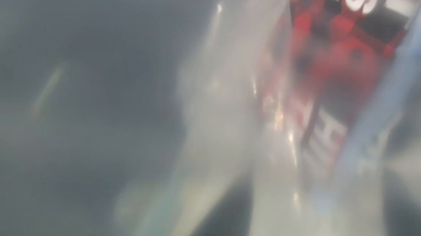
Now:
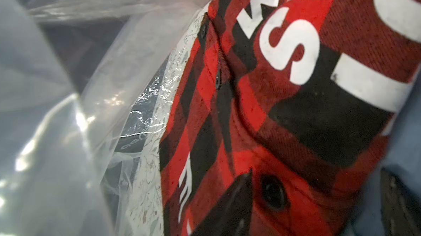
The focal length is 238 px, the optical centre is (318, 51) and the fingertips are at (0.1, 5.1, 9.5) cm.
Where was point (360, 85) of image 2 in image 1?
[397, 6]
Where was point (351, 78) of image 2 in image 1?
[394, 3]
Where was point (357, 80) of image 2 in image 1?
[396, 4]
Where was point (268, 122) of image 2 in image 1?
[353, 28]
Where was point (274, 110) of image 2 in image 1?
[356, 23]
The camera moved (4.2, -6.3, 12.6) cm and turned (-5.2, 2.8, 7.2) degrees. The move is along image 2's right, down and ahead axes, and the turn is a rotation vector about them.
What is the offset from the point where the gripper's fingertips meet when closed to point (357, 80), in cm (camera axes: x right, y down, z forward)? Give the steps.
Match in image 1: (396, 4)
Lens distortion: small, but non-square pixels can throw off triangulation
Estimated depth: about 8.4 cm
Right of the camera = (x - centre x) * depth / focal length = (357 - 318) * 8.4 / 238 = 1.4 cm
Down from the camera = (y - centre y) * depth / focal length = (80 - 51) * 8.4 / 238 = 1.0 cm
From the fingertips = (right, down, depth) - fingertips = (1.4, 1.0, 8.4) - (0.1, 5.1, 9.5) = (1.3, -4.1, -1.1) cm
Between the fingers? no
